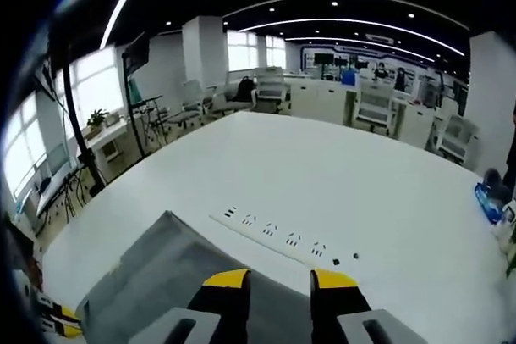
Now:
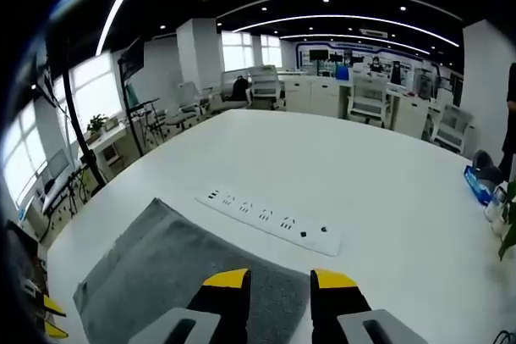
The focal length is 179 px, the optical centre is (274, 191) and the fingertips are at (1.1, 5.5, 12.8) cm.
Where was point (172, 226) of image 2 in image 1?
[182, 242]
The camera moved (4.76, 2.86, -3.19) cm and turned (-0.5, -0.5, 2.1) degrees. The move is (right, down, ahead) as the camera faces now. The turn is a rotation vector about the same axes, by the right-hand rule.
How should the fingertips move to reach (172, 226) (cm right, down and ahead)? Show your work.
Same point in image 1: (182, 242)
Lens distortion: too large to triangulate
Depth by eye ≈ 29.4 cm
Right of the camera ≈ -19.3 cm
Down from the camera ≈ 6.6 cm
From the fingertips = (right, down, depth) − fingertips = (-19.3, 6.6, 29.4) − (1.1, 5.5, 12.8) = (-20.4, 1.1, 16.6) cm
Between the fingers? no
